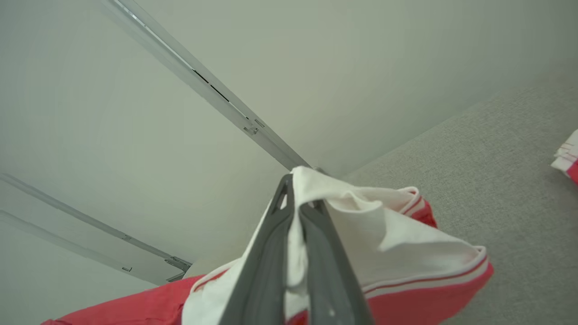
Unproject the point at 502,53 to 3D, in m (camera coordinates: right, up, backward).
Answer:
(0.520, 0.261, -0.510)

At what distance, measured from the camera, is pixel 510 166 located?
0.26 m

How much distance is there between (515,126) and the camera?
0.940 feet

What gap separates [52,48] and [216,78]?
0.43m

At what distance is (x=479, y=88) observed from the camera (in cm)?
56.8

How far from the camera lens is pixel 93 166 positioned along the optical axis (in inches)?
31.59

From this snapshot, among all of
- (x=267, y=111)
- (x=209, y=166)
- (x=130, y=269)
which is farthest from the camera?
(x=130, y=269)

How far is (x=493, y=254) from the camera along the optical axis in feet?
0.70

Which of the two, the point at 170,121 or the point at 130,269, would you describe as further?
the point at 130,269

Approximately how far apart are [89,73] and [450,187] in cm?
85.0

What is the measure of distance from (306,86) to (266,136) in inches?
8.04

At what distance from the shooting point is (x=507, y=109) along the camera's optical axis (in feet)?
1.03

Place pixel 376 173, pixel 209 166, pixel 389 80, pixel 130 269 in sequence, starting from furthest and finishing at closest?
1. pixel 130 269
2. pixel 209 166
3. pixel 389 80
4. pixel 376 173

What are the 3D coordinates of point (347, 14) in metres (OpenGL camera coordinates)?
(0.133, 0.327, -0.489)

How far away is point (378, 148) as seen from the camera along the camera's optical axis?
71.6 centimetres

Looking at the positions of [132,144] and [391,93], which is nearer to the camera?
[391,93]

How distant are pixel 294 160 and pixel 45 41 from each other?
2.457ft

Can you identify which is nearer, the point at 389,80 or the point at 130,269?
the point at 389,80

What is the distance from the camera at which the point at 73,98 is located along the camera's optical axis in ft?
2.06

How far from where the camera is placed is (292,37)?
0.53m

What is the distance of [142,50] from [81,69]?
0.20m

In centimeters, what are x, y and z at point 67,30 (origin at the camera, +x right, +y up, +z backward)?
(-54.0, 32.1, -51.4)

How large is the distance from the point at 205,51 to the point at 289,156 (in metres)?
0.39
